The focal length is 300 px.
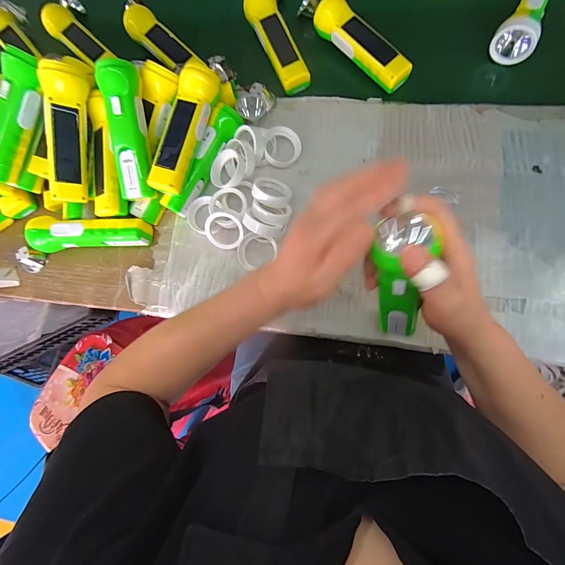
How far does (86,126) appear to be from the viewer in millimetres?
378

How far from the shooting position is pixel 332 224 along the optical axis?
0.224m

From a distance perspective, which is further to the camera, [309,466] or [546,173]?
[546,173]

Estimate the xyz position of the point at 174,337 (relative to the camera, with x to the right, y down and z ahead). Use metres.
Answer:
(-0.106, 0.054, 0.300)

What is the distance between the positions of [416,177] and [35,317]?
49.60 inches

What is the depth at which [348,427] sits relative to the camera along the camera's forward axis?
220 mm

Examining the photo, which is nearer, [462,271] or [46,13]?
[462,271]

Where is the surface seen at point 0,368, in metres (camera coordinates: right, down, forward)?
(-0.941, 0.284, 1.023)

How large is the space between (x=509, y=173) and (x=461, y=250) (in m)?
0.231

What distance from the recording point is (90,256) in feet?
1.457

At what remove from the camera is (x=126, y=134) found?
0.359 metres

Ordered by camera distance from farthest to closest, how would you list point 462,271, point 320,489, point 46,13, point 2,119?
1. point 46,13
2. point 2,119
3. point 462,271
4. point 320,489

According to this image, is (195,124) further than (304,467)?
Yes

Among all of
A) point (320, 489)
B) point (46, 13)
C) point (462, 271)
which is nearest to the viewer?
point (320, 489)

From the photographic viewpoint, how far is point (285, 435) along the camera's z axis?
0.723ft

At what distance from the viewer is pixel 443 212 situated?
0.225 metres

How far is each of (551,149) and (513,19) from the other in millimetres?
164

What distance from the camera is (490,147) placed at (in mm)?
374

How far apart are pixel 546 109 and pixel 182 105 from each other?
0.454m

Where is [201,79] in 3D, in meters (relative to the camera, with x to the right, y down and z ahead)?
(-0.098, -0.248, 0.358)

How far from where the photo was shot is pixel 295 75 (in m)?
0.409

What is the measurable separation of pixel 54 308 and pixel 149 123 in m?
0.934

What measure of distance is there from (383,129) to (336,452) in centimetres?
38.9
